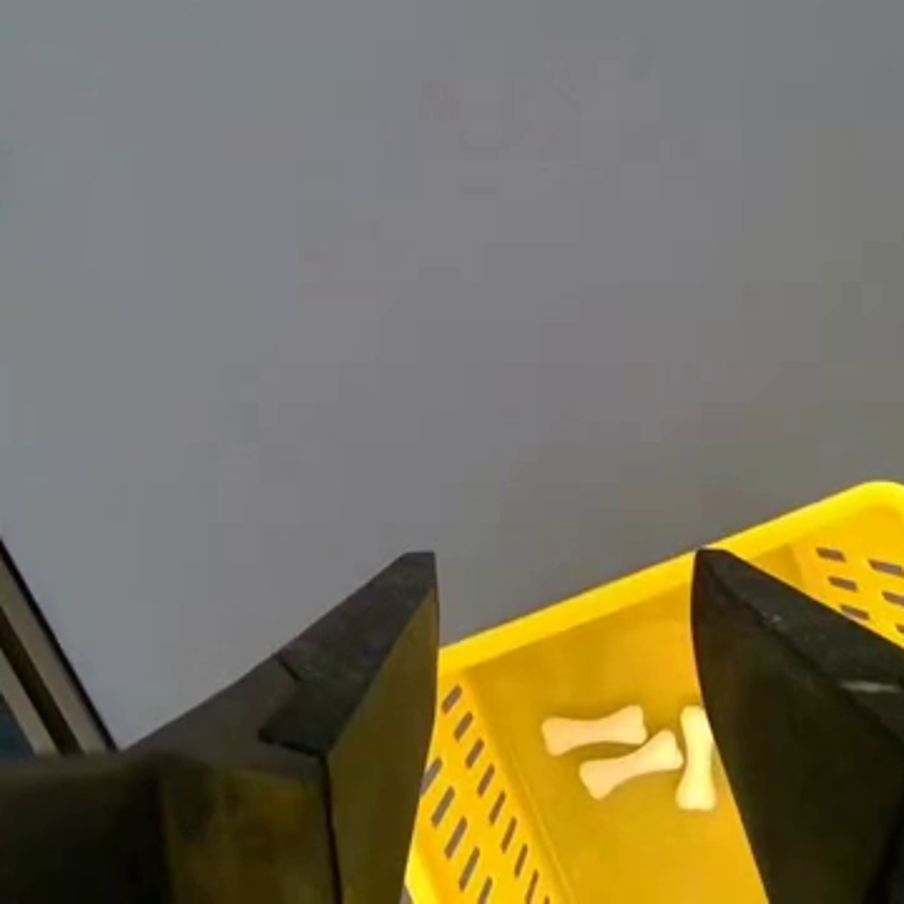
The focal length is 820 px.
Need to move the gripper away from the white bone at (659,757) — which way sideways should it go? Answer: left
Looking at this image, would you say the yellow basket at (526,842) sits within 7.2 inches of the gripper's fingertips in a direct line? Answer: Yep
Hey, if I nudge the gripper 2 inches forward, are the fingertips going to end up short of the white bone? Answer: Yep
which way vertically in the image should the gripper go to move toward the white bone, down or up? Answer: down
